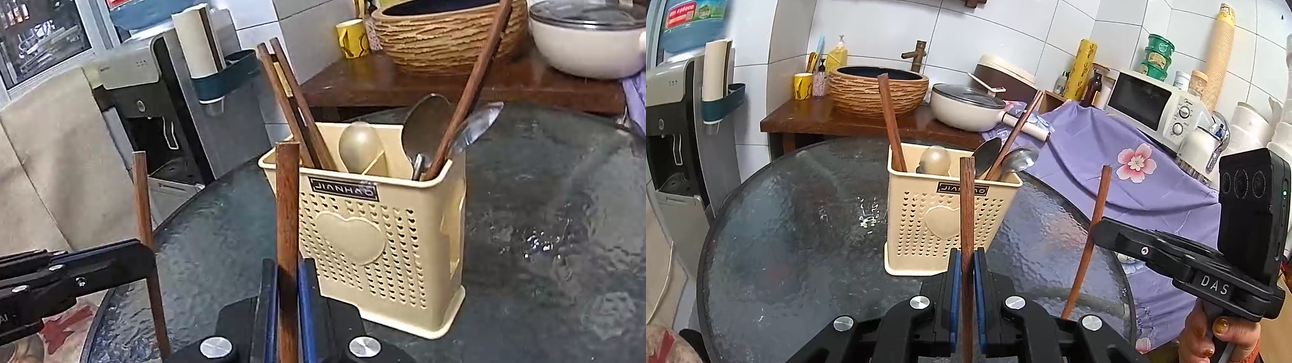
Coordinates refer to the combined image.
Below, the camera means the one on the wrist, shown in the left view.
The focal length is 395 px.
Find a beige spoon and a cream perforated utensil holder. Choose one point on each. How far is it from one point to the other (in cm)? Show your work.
Beige spoon: pixel (359, 142), depth: about 30.4 cm
Cream perforated utensil holder: pixel (381, 242), depth: about 26.1 cm
Gap in the image plane: about 7.1 cm
Depth gap = 30.4 - 26.1 = 4.3 cm
Straight-line distance = sqrt(gap in the image plane^2 + depth gap^2) = sqrt(7.1^2 + 4.3^2) = 8.3 cm
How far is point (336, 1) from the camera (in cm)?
116.0
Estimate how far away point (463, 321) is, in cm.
29.0
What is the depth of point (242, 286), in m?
0.417
